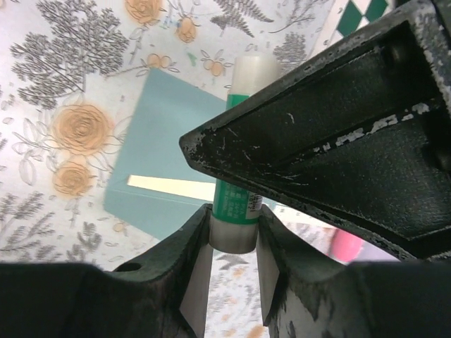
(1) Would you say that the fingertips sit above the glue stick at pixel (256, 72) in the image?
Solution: no
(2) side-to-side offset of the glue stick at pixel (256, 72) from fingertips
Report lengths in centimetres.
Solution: right 0.8cm
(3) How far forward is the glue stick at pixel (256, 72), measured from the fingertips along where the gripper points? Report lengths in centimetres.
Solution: 1.3cm
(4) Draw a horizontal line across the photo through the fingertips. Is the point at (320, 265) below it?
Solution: yes
